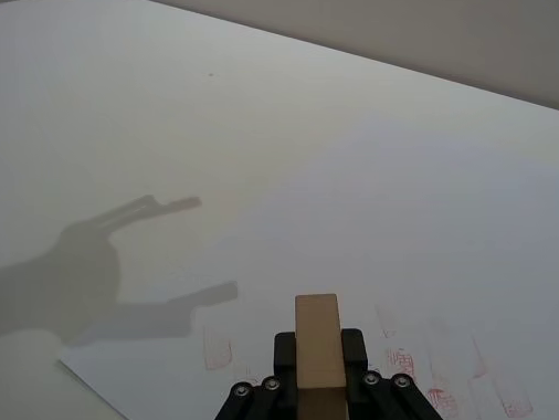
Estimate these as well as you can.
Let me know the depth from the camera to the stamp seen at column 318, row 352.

~156mm

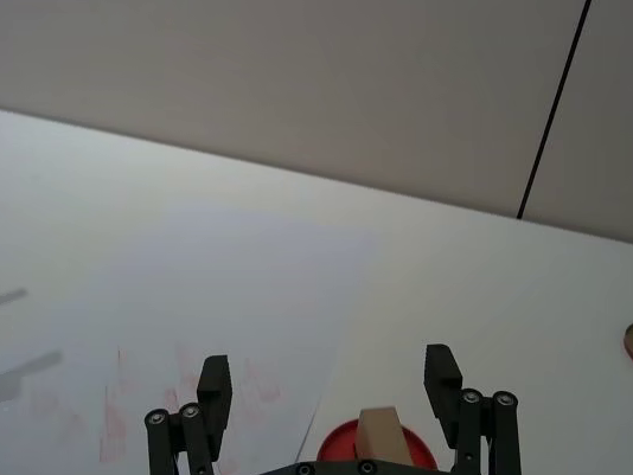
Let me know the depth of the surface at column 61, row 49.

~583mm

